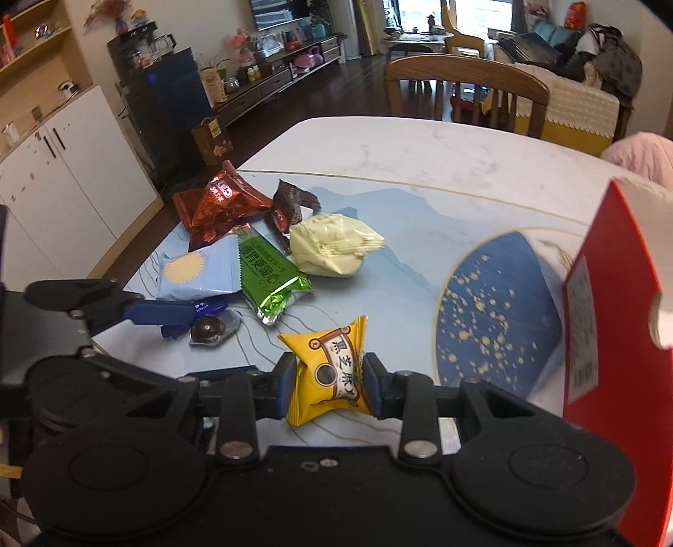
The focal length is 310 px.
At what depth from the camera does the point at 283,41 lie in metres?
2.758

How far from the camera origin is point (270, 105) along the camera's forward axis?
2715mm

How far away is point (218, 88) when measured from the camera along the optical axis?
6.442 feet

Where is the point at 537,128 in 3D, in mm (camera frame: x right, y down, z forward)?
(538, -410, 607)

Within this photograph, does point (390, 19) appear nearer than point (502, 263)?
No

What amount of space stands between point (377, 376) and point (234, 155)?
2294mm

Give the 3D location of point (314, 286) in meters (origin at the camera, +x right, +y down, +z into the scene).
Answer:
(-0.013, 0.000, 0.253)

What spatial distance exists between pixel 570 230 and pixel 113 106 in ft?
7.914

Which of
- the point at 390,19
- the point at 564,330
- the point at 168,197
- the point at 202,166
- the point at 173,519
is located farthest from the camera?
the point at 390,19

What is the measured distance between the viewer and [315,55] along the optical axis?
2940mm

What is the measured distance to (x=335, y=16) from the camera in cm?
308.8

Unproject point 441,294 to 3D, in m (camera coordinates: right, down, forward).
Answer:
(0.084, 0.006, 0.228)

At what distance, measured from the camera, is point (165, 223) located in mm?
1698

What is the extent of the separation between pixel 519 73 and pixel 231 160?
6.288 feet

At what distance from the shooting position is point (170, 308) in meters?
0.207

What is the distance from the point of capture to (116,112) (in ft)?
4.951

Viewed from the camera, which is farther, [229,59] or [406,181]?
[229,59]

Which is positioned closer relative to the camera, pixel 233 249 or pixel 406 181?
pixel 233 249

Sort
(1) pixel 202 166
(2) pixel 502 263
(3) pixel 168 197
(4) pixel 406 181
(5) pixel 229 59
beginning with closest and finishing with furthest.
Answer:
(2) pixel 502 263 < (4) pixel 406 181 < (3) pixel 168 197 < (1) pixel 202 166 < (5) pixel 229 59

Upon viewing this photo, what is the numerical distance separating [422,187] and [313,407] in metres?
0.257

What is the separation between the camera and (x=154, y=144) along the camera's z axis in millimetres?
1757

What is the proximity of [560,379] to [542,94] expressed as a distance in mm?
743

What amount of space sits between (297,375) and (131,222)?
201.1 cm
